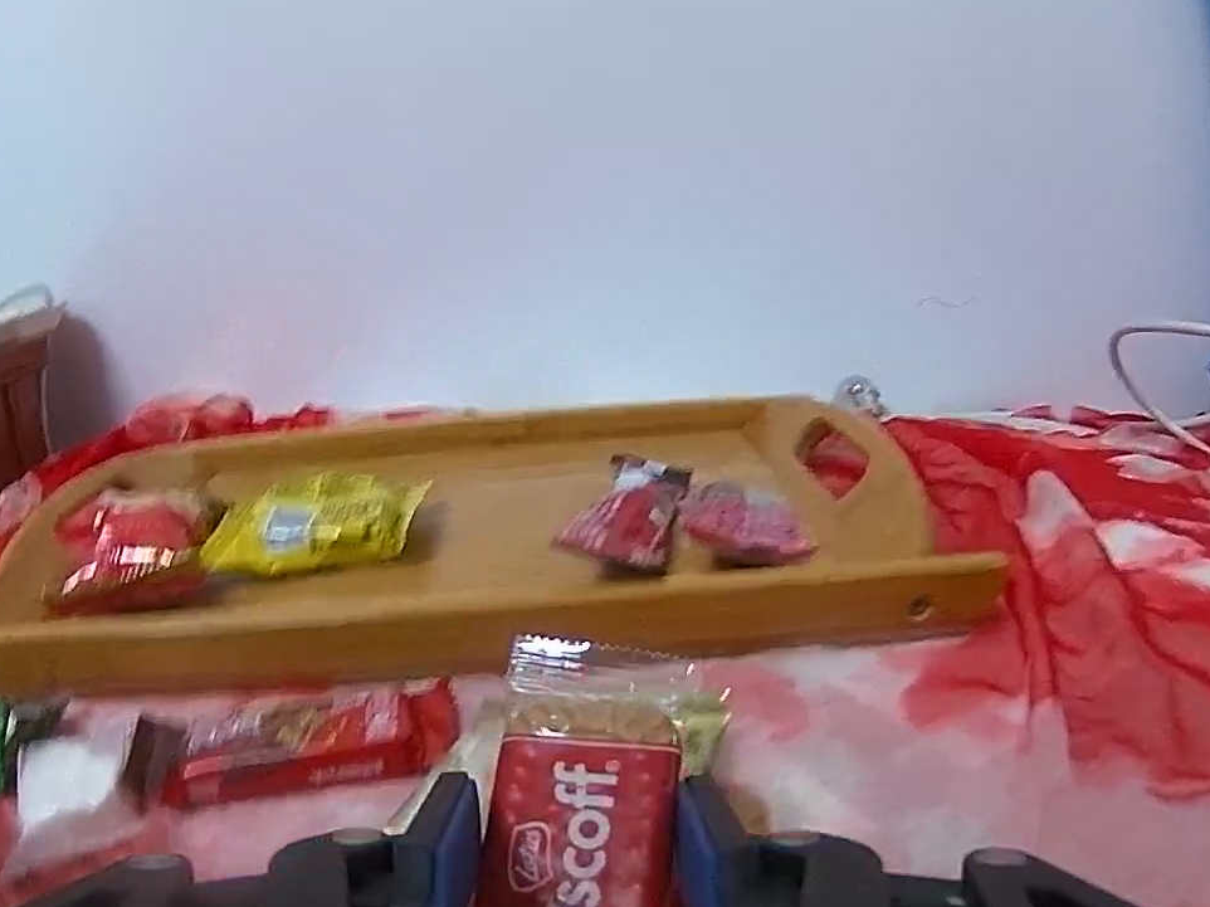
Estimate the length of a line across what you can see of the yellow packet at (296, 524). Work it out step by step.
True size ~ 8.6 cm
Edge pixels: (207, 538), (417, 507)
Size in the image = sqrt((417 - 207)**2 + (538 - 507)**2) = 212 px
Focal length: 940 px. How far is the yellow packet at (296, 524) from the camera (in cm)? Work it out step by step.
Depth = focal length * true size / size in the image = 940 * 8.6 / 212 = 38.1 cm
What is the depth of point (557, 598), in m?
0.280
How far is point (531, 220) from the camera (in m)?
0.657
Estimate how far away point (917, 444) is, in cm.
50.1
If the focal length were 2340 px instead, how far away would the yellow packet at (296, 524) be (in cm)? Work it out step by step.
Depth = focal length * true size / size in the image = 2340 * 8.6 / 212 = 94.9 cm
